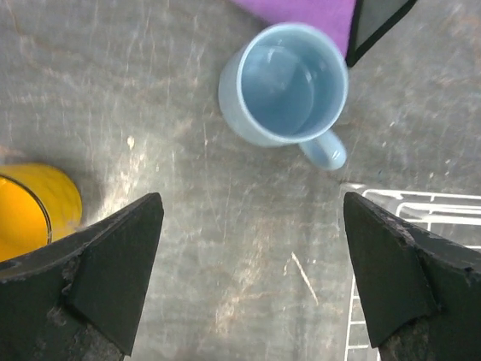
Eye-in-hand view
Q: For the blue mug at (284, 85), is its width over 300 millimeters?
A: no
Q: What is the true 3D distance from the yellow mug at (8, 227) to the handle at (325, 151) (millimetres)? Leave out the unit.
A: 286
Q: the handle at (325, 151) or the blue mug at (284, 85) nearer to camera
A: handle
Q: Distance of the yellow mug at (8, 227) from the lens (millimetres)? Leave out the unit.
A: 292
